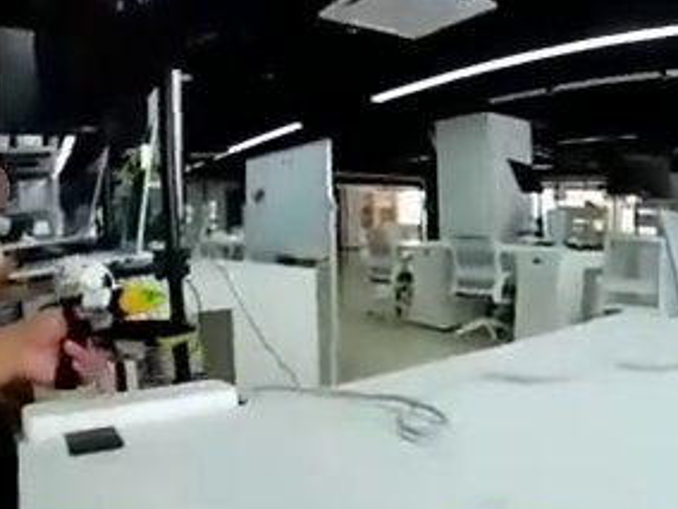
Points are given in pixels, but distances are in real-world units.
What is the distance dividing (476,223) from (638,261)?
302.2 centimetres

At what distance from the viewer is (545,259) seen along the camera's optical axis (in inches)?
134.39

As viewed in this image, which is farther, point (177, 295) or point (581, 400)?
point (177, 295)

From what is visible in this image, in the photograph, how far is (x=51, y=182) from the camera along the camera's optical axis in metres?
4.052

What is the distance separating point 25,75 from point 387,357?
3.018m

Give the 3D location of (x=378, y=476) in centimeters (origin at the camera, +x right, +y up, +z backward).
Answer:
(3.2, -16.4, -34.8)

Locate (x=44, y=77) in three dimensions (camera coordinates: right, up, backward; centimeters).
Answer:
(-72.0, 46.9, -105.7)

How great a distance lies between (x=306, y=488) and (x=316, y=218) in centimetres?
222.3

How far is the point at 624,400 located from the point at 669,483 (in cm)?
20.2

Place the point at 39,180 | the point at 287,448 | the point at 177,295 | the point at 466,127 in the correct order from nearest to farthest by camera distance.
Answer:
the point at 287,448
the point at 177,295
the point at 39,180
the point at 466,127

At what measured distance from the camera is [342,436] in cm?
42.7

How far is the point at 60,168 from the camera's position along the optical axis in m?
4.163

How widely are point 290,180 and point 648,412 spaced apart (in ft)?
7.922

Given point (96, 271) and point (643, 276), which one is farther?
point (643, 276)

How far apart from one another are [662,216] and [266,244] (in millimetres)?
2223

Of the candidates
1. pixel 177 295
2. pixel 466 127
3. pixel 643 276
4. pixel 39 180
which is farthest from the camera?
pixel 466 127

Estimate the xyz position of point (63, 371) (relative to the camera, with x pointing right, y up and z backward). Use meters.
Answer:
(-0.291, -0.120, -0.465)

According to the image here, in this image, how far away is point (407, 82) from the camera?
5194mm

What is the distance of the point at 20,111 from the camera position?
115.6cm

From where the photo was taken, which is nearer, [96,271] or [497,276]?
[96,271]

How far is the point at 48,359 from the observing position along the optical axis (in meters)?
0.454

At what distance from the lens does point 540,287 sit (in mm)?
3445

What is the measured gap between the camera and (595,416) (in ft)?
1.462
